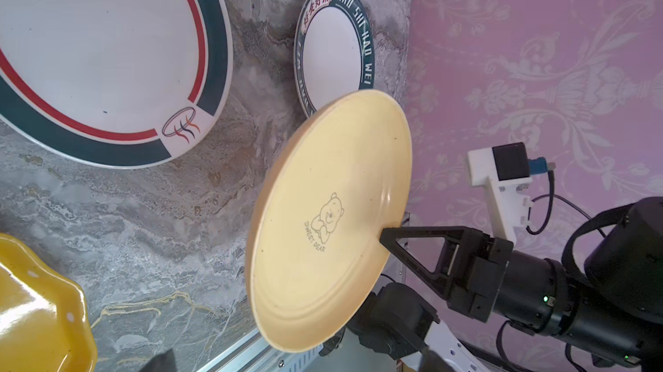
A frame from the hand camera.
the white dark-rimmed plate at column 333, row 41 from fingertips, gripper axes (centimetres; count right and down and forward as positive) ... (+5.4, -8.6, +37.5)
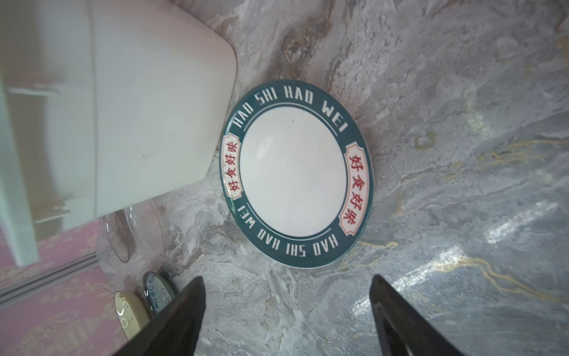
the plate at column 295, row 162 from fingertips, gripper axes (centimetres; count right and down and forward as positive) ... (+1.2, -0.4, +12.7)
